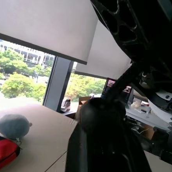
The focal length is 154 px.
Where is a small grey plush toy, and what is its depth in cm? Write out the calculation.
Pixel: (12, 125)
Edges: (2, 117), (25, 135)
Span in the image = √((25 − 2)² + (135 − 117)²) = 29 px
Actual span ≈ 7.7 cm
Depth = focal length × actual span / span in the image = 154 × 7.7 / 29 = 40.9 cm
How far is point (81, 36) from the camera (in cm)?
100.4
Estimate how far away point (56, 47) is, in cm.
83.6
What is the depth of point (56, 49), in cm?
84.1
